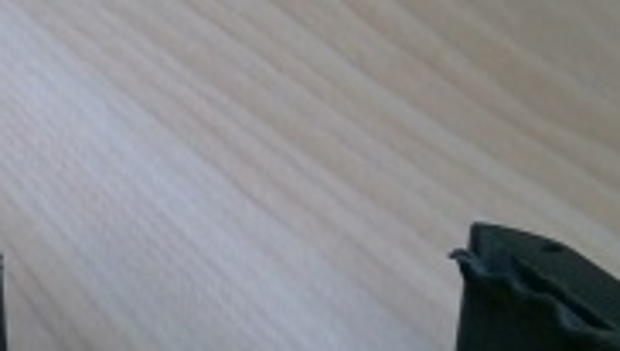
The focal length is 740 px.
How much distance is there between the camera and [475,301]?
9.4cm

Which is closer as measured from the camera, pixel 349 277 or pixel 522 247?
pixel 522 247

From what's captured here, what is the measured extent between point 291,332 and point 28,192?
0.054 meters

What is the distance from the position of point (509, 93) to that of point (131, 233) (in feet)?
0.317

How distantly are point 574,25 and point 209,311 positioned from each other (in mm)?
127

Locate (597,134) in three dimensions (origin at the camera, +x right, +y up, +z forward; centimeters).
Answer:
(6.4, 0.9, 18.3)

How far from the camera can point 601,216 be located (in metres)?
0.170

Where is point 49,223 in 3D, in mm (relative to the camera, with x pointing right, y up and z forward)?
(-47, -8, 128)

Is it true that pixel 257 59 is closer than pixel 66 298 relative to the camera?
No

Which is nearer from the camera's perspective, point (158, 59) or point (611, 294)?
point (611, 294)

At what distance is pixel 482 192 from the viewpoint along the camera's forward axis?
163mm

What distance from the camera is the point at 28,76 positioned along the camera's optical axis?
0.471 feet

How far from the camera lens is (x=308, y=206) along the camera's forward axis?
147 millimetres

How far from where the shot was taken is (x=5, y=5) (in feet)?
0.499

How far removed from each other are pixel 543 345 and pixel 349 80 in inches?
3.83

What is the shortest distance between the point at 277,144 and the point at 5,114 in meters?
0.055

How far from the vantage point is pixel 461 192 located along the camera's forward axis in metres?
0.161

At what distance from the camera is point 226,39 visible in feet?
0.544

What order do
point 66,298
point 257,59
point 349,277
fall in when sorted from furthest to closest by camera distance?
point 257,59
point 349,277
point 66,298

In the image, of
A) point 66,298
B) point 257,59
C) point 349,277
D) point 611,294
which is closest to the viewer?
point 611,294

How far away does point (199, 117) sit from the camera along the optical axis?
0.151 meters

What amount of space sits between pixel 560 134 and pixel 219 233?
0.281ft

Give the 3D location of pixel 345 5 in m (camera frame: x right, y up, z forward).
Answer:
(0.007, 0.040, 0.183)
